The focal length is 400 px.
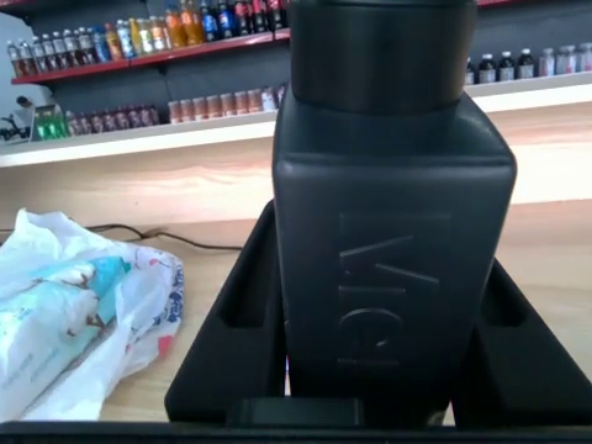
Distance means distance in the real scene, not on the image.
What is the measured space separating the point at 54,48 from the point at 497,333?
2536 millimetres

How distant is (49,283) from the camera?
436mm

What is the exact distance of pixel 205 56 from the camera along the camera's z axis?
219.8 centimetres

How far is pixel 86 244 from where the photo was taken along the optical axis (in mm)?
558

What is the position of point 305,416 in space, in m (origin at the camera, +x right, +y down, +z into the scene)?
(0.001, 0.029, 0.059)

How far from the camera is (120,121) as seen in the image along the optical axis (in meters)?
2.193

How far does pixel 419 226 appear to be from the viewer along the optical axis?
0.057m

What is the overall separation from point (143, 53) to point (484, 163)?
7.620 feet

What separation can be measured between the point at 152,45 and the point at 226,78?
388mm

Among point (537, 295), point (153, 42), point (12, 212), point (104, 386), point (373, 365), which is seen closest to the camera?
point (373, 365)

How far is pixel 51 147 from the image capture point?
658mm

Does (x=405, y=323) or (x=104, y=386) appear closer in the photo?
(x=405, y=323)

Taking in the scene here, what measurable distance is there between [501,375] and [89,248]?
58.1 cm

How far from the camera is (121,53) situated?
6.910ft

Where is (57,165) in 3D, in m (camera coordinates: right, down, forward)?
(-0.445, -0.105, 0.791)

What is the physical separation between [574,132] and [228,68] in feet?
6.436

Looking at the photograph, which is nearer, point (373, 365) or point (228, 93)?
point (373, 365)

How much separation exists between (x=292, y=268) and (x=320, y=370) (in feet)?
0.084

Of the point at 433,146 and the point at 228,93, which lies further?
the point at 228,93

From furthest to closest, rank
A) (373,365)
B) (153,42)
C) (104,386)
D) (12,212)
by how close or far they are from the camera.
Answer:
(153,42) > (12,212) > (104,386) > (373,365)

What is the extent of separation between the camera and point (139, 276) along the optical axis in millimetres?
490

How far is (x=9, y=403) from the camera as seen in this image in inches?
13.46

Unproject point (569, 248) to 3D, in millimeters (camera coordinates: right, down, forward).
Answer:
(327, 32, 452)
